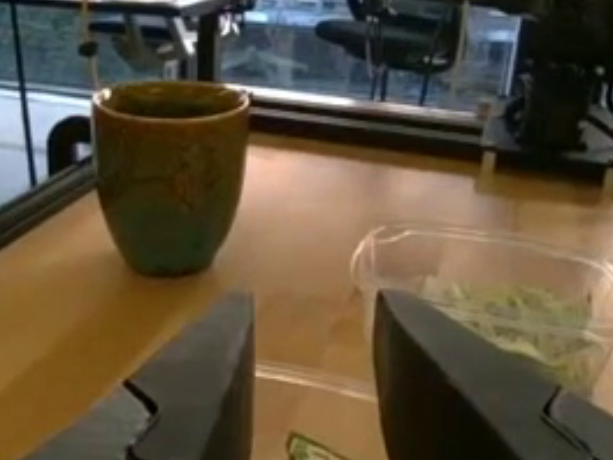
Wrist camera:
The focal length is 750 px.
**Question:** I'd like the distance from the camera to the brown mug.
**Answer:** 441 millimeters

**Question:** Work out how long the brown mug is.
**Answer:** 133 millimeters

**Question:** What width must the gripper clear to close on the brown mug?
**Answer:** 91 millimeters

